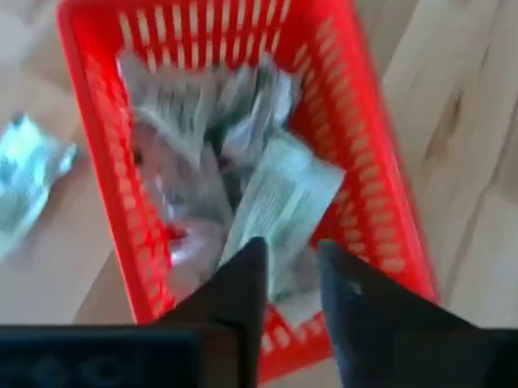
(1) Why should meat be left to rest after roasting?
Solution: So it keeps more of its juices.
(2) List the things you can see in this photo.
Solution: A slotted plastic basket, several crinkled plastic packets, a wooden surface and dark gripper fingers are in view.
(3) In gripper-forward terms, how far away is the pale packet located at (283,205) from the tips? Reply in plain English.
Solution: Only counting the approach direction, the pale packet located at (283,205) is forward of the fingertip plane by 4.3cm.
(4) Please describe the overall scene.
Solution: A red plastic basket with slotted sides sits on a light wooden surface, holding several pale, crinkled packets. Another pale packet lies outside it on the left. Dark gripper fingers reach in from the bottom of the picture, which is rather blurry.
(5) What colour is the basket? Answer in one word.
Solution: Red
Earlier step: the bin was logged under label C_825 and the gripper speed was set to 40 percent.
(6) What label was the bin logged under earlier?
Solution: Label C_825
